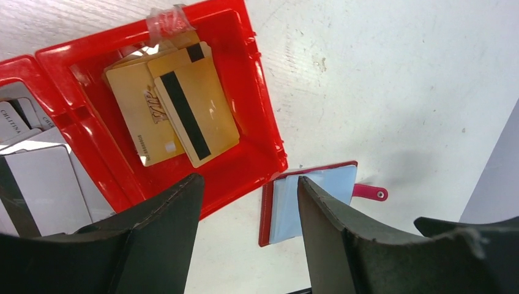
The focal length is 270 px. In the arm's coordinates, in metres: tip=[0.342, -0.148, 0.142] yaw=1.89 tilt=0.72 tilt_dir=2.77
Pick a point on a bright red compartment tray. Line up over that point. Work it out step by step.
Bright red compartment tray: pixel (63, 82)
Going straight down, the gripper lands at: (192, 130)
Offset right in the picture ≈ -0.083 m
Offset up in the picture ≈ 0.053 m
Picture right, in the arm's axes = (cos(yaw), sin(yaw)) = (cos(1.89), sin(1.89)) = (-0.314, 0.949)
Picture up, in the arm's axes = (-sin(yaw), cos(yaw)) = (-0.949, -0.314)
Move = offset right * picture right + offset up * picture up = -0.083 * (-0.314, 0.949) + 0.053 * (-0.949, -0.314) = (-0.024, -0.095) m
New position = tip + move = (0.342, -0.148) + (-0.024, -0.095) = (0.318, -0.243) m
Length of the move = sqrt((-0.024)^2 + (-0.095)^2) = 0.098 m
Lined up before moving (within 0.02 m)? 0.098 >= 0.02, so no
